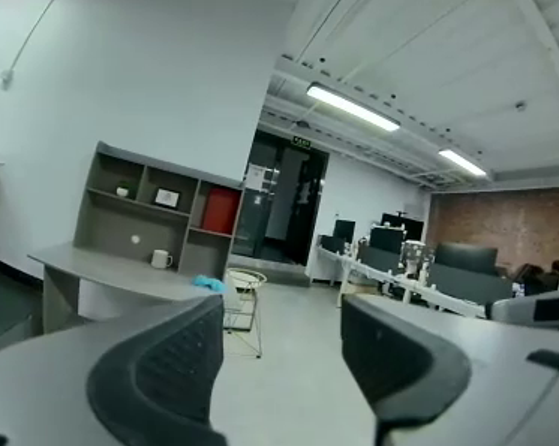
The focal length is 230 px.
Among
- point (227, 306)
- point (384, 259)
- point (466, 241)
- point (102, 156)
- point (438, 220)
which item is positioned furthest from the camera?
point (438, 220)

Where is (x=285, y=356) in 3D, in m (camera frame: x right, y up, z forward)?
(0.046, -1.188, 1.894)

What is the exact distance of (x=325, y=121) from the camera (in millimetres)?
3231

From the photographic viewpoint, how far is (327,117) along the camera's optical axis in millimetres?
3070

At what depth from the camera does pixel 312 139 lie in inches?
150.50

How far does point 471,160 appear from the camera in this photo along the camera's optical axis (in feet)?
9.227

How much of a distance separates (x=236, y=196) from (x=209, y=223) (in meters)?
0.233

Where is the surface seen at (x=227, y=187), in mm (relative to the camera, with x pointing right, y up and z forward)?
(-324, 212, 1355)

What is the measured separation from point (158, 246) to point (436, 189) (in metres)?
6.064

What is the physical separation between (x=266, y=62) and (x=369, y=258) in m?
2.666

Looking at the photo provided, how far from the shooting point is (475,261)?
1.650 meters

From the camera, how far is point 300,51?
200.2 cm

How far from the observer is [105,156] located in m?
1.137

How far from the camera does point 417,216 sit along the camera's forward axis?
5291 mm

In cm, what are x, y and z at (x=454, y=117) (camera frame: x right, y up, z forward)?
(240.9, 136.5, 236.4)

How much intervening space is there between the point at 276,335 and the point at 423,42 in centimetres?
317.2

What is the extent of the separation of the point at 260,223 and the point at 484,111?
13.394 feet

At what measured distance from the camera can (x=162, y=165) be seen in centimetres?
118.3

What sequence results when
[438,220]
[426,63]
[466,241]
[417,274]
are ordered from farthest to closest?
1. [438,220]
2. [466,241]
3. [417,274]
4. [426,63]

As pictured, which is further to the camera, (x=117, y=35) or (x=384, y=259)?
(x=384, y=259)

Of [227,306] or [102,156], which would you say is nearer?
[227,306]

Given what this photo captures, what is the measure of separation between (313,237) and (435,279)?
263.4 centimetres

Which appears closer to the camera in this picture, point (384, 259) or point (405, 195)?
point (384, 259)
